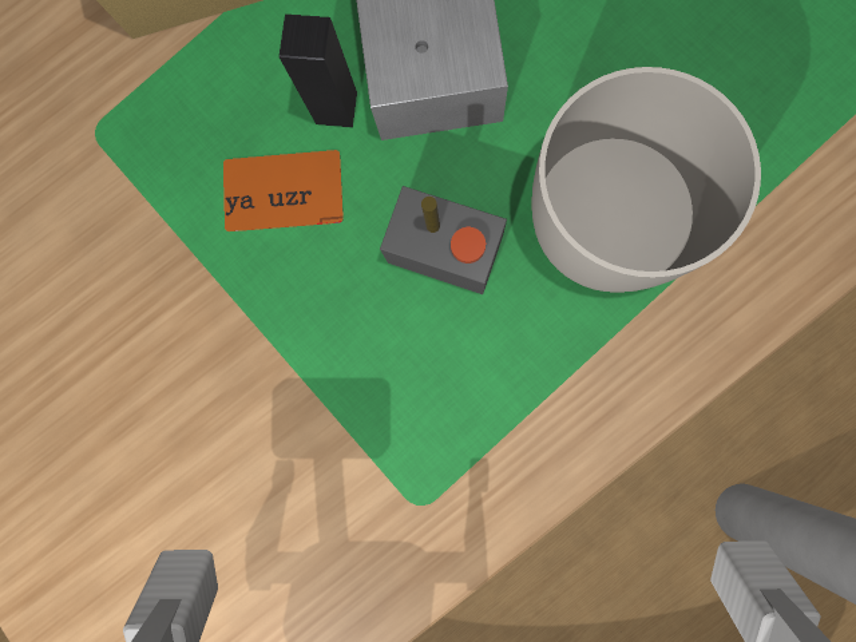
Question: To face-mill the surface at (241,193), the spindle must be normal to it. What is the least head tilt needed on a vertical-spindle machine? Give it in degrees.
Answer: 0

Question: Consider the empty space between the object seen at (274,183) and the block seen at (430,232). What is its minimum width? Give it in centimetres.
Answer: 4.1

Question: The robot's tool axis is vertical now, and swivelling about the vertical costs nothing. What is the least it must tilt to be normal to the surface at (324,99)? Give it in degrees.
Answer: 90

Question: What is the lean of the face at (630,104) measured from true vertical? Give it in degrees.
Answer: 2

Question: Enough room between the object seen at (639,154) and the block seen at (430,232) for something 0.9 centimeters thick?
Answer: Yes.

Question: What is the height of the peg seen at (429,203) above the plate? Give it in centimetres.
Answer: 4.7

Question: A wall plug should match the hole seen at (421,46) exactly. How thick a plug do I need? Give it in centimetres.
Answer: 0.9

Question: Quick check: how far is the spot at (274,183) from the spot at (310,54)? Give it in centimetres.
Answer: 11.5

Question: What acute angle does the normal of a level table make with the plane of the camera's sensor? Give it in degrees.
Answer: 83

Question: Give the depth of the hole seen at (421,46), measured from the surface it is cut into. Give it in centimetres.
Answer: 0.6

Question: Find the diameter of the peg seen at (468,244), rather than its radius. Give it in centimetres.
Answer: 2.2

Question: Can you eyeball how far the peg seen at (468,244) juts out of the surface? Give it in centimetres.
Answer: 0.6

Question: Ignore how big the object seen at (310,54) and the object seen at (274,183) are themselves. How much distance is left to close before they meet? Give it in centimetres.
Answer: 1.8

